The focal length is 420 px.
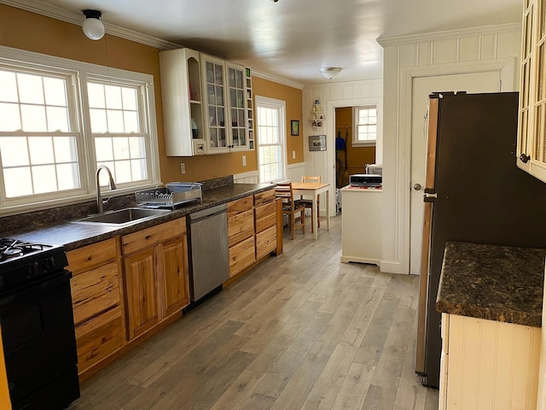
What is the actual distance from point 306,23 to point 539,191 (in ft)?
7.46

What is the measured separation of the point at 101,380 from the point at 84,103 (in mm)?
1969

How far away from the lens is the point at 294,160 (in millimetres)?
7211

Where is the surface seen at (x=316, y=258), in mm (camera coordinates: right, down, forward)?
(505, 625, 4980)

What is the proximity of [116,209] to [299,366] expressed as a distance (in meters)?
1.89

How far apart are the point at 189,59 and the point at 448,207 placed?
2.84 m

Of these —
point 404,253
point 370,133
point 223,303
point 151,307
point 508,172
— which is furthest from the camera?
point 370,133

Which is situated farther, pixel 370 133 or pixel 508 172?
pixel 370 133

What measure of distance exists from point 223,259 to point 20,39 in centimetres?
225

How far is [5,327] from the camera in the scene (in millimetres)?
1907

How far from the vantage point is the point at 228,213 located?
13.0 feet

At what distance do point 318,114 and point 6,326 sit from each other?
6.08 metres

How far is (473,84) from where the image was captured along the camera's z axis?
12.8ft

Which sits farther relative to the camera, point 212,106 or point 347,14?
point 212,106

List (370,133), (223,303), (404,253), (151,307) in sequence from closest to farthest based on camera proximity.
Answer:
(151,307), (223,303), (404,253), (370,133)

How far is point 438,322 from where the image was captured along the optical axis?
2320 mm

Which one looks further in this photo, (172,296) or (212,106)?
(212,106)

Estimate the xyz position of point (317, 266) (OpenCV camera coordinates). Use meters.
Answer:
(0.49, 0.68, 4.66)

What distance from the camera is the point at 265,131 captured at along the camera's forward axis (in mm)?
6383

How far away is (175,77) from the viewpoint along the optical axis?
12.8 ft

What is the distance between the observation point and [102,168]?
316 centimetres

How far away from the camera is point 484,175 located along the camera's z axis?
2158 millimetres

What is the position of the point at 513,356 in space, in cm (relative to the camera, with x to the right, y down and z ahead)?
(79, 50, 140)
